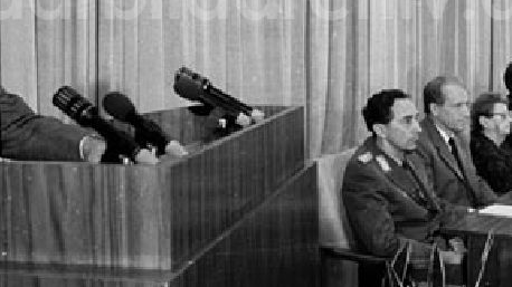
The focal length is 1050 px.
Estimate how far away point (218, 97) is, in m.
2.404
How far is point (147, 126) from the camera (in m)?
2.082
